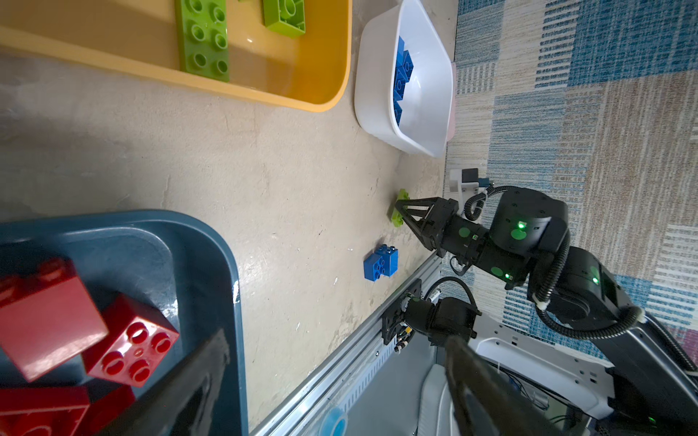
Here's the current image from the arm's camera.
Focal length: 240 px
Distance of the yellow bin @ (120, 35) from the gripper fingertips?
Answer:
20.3 centimetres
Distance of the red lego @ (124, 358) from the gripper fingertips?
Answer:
13.1 centimetres
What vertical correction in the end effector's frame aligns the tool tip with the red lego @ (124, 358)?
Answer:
down by 4.3 centimetres
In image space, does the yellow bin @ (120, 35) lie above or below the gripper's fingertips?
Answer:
above
